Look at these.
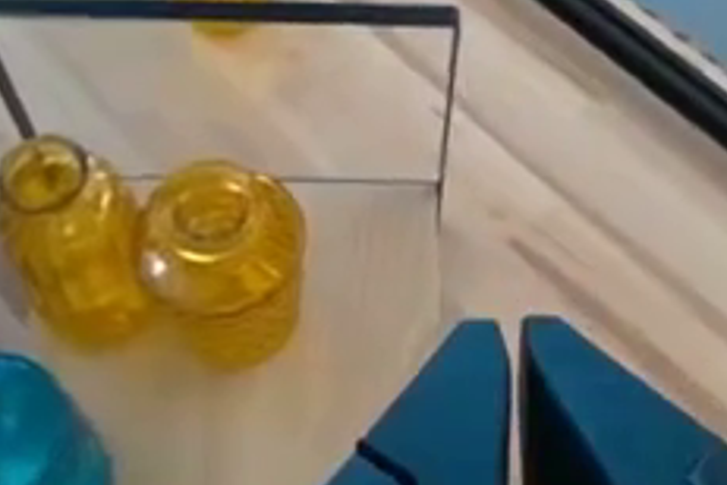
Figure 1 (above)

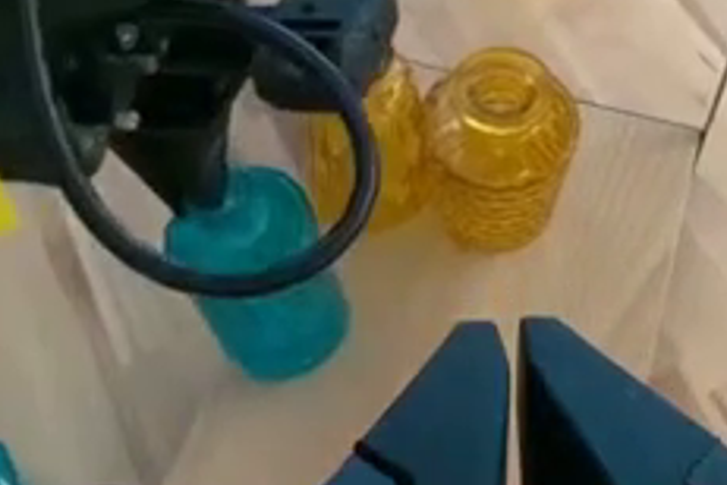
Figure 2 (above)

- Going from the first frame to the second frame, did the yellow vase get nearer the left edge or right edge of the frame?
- right edge
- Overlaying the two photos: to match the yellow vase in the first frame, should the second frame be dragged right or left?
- left
